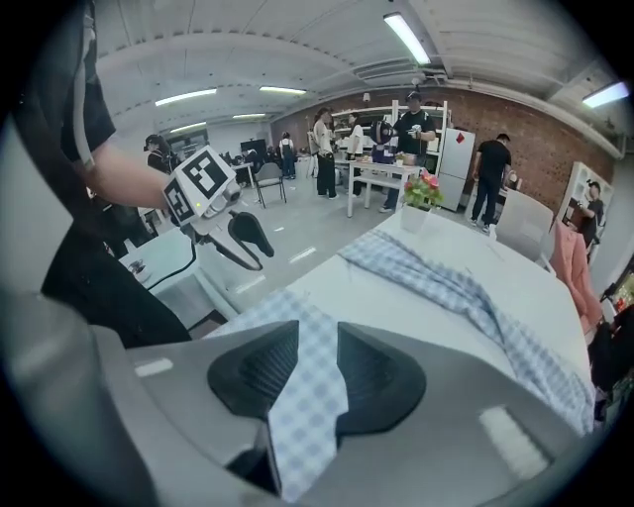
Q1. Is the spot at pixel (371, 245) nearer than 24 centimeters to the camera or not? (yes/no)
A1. No

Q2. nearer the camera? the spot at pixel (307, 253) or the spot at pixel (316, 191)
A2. The spot at pixel (307, 253)

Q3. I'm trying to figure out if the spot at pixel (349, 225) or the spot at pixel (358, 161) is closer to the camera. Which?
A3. The spot at pixel (358, 161)

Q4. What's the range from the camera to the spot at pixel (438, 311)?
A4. 18 centimeters

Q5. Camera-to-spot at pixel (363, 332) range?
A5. 8 centimeters

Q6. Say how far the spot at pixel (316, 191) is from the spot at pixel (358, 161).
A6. 182 centimeters

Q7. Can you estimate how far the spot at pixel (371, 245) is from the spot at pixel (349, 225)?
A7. 172 centimeters

